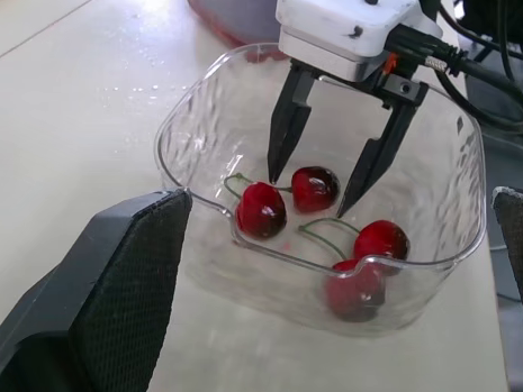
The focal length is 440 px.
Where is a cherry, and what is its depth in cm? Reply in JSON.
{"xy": [315, 184], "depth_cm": 26.5}
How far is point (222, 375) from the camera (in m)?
0.199
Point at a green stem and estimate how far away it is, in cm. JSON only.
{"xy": [303, 229], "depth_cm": 26.9}
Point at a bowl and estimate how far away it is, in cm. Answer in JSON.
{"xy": [213, 137], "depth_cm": 30.0}
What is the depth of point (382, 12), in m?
0.167
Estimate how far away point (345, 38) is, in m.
0.165
